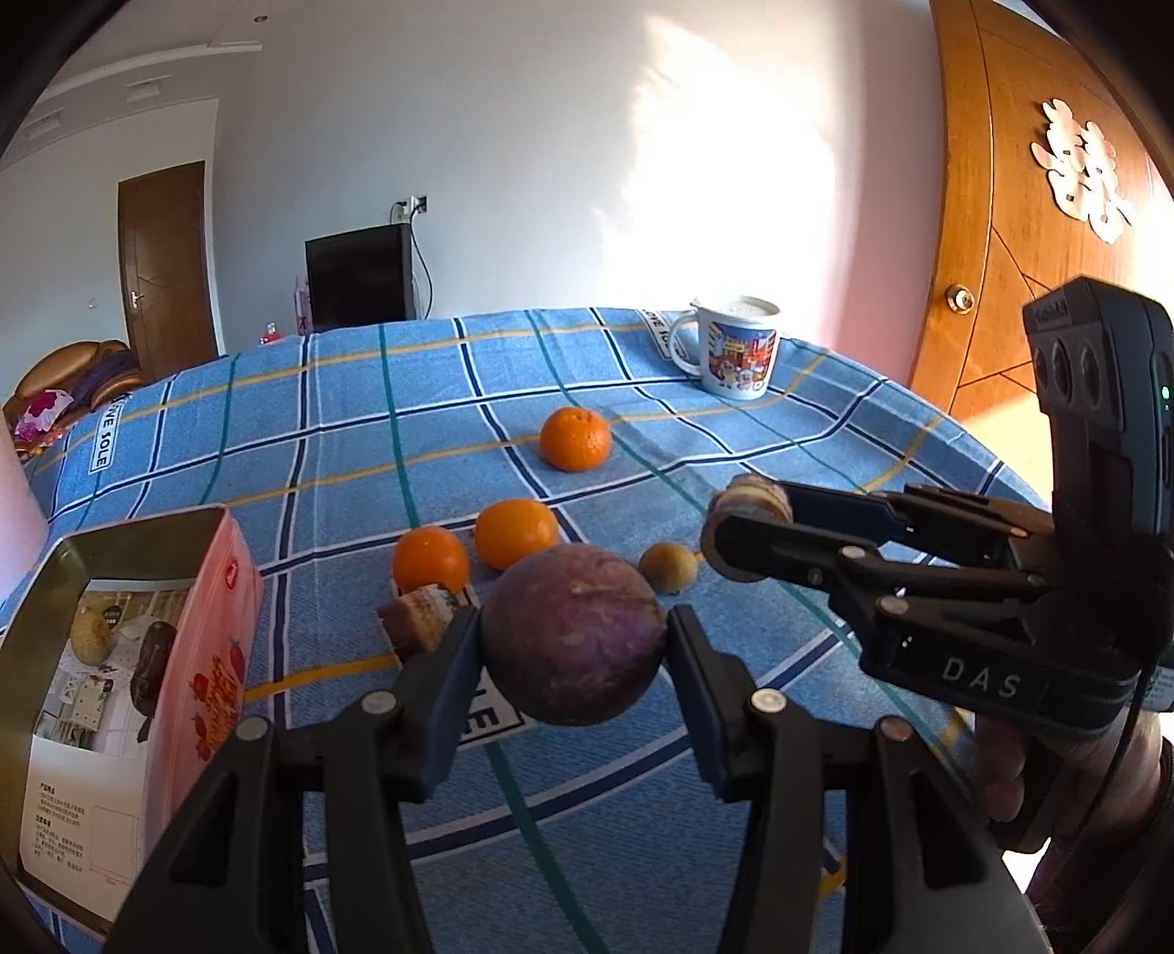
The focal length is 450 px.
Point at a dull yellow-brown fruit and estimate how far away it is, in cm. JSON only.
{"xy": [666, 564], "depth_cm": 19.8}
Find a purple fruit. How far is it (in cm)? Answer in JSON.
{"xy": [572, 624], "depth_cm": 9.6}
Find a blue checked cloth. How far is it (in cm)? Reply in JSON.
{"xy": [556, 839], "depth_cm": 11.0}
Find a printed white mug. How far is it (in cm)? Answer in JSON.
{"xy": [739, 329], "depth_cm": 38.8}
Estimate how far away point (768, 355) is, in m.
0.41
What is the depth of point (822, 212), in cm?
79.2
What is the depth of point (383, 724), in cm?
6.8
